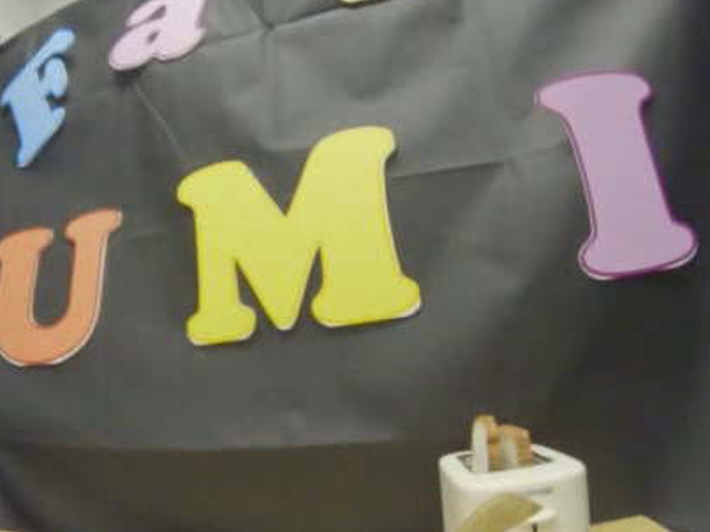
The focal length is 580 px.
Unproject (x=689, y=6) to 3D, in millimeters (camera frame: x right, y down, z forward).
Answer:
(493, -463, 681)

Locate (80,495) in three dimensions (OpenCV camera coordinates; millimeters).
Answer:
(-468, 426, 829)

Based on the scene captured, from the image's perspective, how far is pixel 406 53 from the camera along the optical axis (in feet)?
2.78

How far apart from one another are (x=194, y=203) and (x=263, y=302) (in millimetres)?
230

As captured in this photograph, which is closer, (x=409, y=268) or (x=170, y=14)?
(x=409, y=268)

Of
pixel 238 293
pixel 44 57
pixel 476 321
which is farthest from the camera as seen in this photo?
pixel 44 57

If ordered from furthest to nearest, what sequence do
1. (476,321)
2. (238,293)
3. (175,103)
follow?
(175,103) > (238,293) > (476,321)

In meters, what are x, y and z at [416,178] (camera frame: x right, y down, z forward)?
(0.084, -0.137, 0.781)

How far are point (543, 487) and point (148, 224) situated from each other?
2.484ft

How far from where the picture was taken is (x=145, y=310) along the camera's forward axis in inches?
34.56

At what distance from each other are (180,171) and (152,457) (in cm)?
52.4

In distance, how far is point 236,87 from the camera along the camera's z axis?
936 millimetres

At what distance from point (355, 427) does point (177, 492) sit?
0.31 metres

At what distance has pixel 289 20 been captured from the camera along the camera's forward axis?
37.19 inches

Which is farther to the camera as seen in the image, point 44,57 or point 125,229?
point 44,57

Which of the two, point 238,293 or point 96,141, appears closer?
point 238,293

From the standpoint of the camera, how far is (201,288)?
855 mm

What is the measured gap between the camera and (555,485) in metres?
0.43

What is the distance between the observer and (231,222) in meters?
0.87

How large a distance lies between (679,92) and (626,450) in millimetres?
539

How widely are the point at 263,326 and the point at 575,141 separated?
0.51m

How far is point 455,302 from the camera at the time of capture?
2.360 feet

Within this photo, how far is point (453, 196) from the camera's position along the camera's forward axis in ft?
2.48
